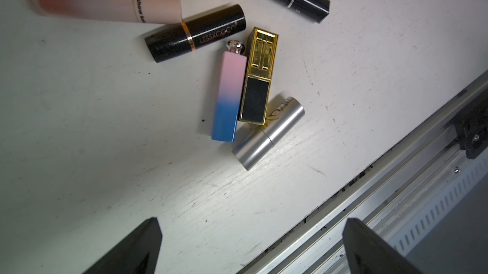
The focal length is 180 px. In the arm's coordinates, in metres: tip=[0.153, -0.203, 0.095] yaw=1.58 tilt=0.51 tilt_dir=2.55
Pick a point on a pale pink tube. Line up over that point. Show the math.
Pale pink tube: at (51, 0)
Going straight down, the gripper lands at: (230, 174)
Error right in the picture ≈ -0.118 m
Error up in the picture ≈ 0.124 m
Picture right, in the arm's axes = (cos(yaw), sin(yaw)) = (cos(1.58), sin(1.58)) = (-0.009, 1.000)
Picture up, in the arm's axes = (-sin(yaw), cos(yaw)) = (-1.000, -0.009)
Move = error right × picture right + error up × picture up = -0.118 × (-0.009, 1.000) + 0.124 × (-1.000, -0.009) = (-0.123, -0.119) m
New position = tip + move = (0.153, -0.203) + (-0.123, -0.119) = (0.030, -0.322) m
Length of the move = √((-0.123)² + (-0.119)²) = 0.171 m
Lined up before moving (within 0.02 m)? 0.171 ≥ 0.02, so no
